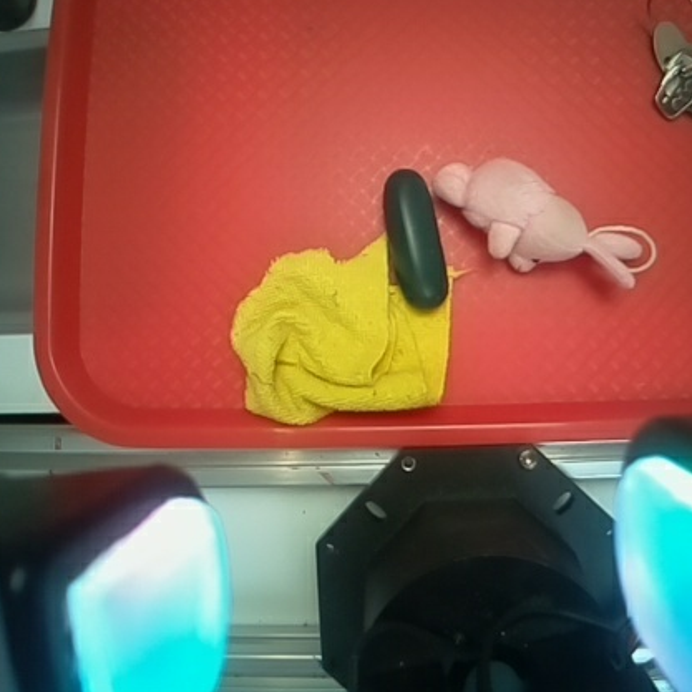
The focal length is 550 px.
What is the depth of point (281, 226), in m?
0.29
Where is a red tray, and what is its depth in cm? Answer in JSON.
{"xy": [256, 57], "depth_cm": 29.6}
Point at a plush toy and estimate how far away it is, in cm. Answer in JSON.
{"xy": [531, 226], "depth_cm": 25.8}
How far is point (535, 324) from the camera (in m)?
0.29
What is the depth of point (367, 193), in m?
0.29
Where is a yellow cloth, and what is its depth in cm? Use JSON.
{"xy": [329, 339], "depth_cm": 26.6}
